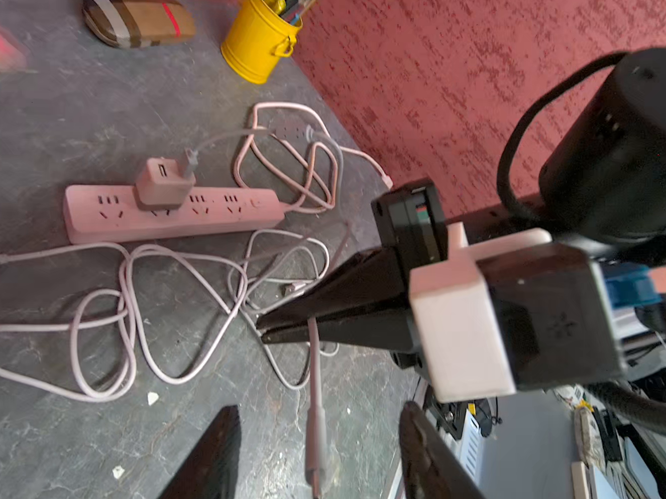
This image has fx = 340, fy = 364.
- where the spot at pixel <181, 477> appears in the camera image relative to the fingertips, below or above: below
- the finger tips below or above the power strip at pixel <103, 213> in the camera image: below
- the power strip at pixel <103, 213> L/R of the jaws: left
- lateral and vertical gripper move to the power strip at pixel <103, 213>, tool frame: 18.7 cm left, 3.3 cm down
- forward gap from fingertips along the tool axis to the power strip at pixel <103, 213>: 20.5 cm
